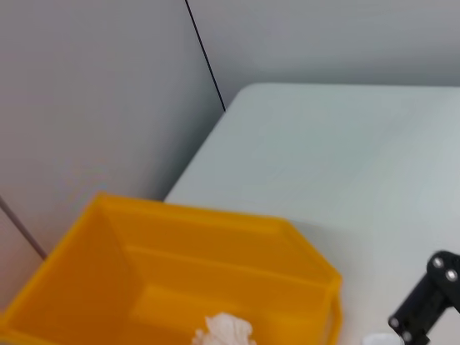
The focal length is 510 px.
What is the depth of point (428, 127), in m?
0.587
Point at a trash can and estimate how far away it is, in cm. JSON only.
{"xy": [167, 269], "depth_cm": 47.4}
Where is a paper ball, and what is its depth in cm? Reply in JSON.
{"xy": [224, 332], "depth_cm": 39.9}
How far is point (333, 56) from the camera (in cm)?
71.6
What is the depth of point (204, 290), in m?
0.472
